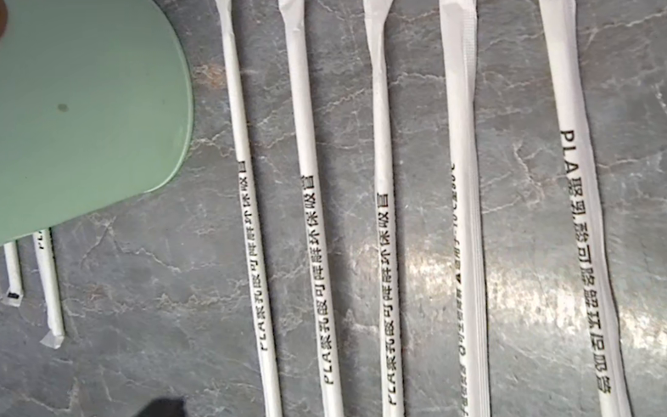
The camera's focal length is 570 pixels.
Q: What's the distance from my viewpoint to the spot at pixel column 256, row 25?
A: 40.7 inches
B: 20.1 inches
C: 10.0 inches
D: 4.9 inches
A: C
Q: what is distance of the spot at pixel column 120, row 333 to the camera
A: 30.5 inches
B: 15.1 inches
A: B
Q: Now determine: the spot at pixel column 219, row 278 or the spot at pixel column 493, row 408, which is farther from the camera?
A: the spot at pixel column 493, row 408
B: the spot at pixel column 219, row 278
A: B
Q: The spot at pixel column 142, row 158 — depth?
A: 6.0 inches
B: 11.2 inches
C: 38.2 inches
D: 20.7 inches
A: B
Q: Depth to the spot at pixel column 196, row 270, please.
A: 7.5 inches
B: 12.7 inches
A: B
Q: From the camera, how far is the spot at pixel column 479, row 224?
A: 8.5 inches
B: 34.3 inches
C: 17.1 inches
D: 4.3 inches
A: A
